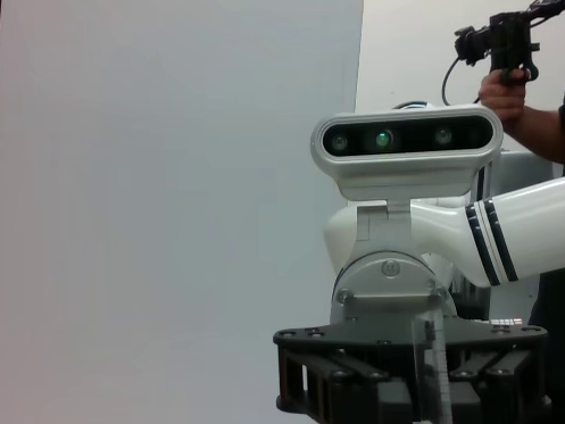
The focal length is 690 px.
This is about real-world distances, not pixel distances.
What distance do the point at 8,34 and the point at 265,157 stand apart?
309 millimetres

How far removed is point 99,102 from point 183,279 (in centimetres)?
21.2

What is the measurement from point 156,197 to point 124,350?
172 mm

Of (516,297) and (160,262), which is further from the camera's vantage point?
(516,297)

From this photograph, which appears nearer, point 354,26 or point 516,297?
point 354,26

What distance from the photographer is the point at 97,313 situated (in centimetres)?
75.6

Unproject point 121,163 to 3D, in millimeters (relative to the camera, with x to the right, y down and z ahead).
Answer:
(-176, -53, 753)

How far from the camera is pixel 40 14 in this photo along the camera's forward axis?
75.4 centimetres

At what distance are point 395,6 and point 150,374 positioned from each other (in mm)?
1685

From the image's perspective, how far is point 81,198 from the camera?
75.5 cm

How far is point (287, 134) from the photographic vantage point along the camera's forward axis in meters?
0.747

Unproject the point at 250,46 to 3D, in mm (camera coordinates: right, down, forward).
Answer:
(-34, -178, 747)

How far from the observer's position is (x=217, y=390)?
29.65 inches

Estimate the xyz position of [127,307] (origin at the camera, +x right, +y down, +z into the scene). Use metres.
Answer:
(-0.169, 0.105, 0.755)

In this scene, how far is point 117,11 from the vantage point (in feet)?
2.467

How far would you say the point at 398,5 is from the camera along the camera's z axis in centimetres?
215.0

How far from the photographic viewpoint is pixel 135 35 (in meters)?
0.751

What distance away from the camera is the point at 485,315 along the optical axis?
1965 mm

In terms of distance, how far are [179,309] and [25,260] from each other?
0.580 ft

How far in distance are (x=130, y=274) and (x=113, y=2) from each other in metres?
0.295
